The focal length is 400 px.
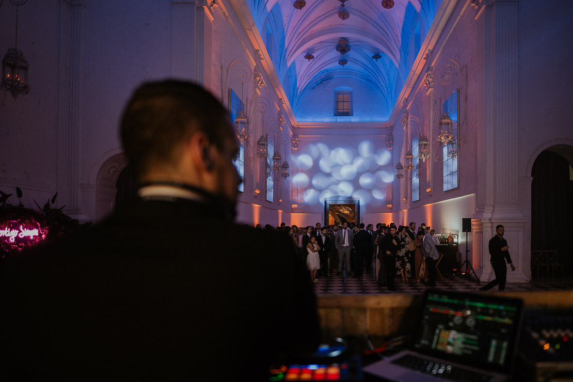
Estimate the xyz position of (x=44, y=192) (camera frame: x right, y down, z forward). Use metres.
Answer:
(-5.18, 0.04, 8.47)

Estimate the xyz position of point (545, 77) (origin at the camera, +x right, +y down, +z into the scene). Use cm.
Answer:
(620, -271, 948)

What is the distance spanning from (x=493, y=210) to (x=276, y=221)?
39.9ft

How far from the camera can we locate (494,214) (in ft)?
30.5

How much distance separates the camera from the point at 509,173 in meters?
9.39

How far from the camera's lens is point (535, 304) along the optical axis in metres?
2.06

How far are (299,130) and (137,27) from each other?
17351mm

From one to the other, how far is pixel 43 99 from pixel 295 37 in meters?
14.6

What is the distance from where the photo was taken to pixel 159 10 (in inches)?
373

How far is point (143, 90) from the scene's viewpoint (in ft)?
3.20

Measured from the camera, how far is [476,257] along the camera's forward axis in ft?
32.9

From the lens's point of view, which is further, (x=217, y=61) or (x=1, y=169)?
(x=217, y=61)

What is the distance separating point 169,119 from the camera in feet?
3.09

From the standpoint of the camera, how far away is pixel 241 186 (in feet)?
42.6

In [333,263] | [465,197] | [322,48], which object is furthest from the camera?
[322,48]

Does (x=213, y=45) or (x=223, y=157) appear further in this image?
(x=213, y=45)

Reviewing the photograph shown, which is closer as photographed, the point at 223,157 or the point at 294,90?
the point at 223,157

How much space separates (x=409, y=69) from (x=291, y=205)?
1093 cm

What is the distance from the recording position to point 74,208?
925 cm

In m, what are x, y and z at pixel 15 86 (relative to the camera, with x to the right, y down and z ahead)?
(-4.23, -1.63, 6.20)

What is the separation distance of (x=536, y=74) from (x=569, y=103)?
3.52ft

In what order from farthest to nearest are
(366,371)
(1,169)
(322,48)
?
(322,48), (1,169), (366,371)

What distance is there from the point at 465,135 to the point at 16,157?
10910 mm
